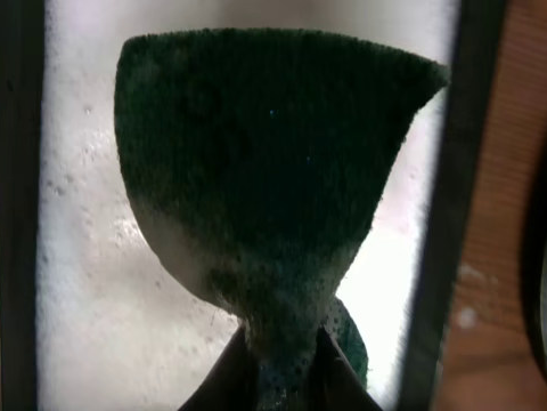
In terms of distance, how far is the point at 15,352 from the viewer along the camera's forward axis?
0.180 meters

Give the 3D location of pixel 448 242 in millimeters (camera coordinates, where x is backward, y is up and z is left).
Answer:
(-193, -20, -93)

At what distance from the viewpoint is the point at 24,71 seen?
0.150 m

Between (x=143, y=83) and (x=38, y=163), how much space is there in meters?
0.112

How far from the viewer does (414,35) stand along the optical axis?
0.163 m

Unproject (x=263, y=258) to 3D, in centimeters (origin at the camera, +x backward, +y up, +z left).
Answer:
(-7.0, -1.0, 0.2)

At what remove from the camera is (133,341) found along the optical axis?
17.2 cm

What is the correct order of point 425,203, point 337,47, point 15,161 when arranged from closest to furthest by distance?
point 337,47 → point 15,161 → point 425,203

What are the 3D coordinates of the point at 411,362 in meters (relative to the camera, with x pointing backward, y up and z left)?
(-0.204, -0.087, -0.077)

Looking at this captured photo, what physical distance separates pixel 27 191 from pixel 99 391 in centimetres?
9.8

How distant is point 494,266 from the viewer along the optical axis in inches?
8.36

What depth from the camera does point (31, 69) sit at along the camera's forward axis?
15.0 centimetres

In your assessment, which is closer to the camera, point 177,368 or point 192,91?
point 192,91

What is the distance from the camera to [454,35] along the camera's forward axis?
0.549ft

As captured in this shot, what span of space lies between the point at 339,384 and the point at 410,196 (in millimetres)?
137

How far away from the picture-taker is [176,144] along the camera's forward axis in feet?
0.235

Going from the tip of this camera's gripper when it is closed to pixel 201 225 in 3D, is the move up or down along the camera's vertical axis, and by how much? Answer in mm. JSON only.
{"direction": "up", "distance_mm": 30}

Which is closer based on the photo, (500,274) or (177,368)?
(177,368)

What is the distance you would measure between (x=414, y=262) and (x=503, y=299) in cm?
7.7

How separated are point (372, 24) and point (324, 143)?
123 millimetres

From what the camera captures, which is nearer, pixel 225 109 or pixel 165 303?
pixel 225 109

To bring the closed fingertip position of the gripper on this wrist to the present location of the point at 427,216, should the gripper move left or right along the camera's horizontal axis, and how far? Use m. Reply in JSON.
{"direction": "right", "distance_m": 0.078}

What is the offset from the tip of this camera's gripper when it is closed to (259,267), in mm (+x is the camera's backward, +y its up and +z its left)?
(25, 22, 4)

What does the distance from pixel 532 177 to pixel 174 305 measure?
0.204m

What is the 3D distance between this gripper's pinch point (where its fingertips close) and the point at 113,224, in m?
0.101

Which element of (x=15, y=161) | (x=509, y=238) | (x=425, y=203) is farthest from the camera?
(x=509, y=238)

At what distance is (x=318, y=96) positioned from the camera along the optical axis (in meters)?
0.062
